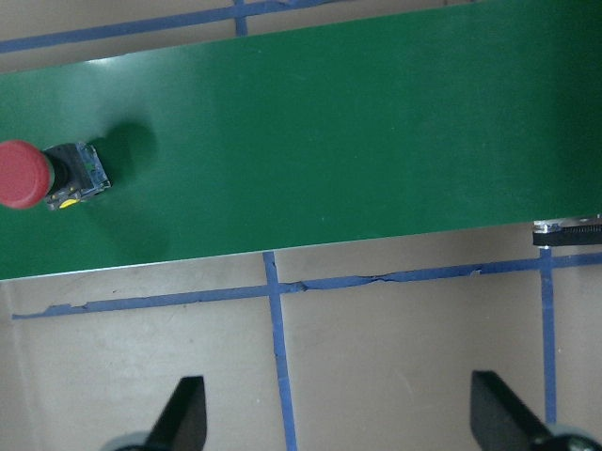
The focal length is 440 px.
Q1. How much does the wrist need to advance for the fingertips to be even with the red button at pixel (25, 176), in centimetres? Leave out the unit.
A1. 11.0

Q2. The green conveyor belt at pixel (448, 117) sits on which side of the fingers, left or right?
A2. right

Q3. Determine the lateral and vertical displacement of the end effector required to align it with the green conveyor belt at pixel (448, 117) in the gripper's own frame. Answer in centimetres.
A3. 8.6 right; 11.5 up

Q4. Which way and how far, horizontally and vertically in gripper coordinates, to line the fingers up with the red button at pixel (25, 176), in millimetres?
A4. 178 left; 76 up

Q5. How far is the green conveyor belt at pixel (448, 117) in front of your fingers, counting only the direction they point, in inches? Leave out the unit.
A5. 5.9

